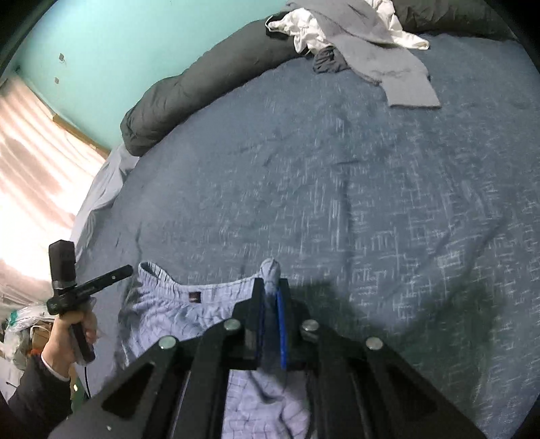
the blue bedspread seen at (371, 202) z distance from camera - 174 mm
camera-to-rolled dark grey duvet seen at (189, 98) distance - 625 mm
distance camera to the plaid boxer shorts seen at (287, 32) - No plaid boxer shorts in view
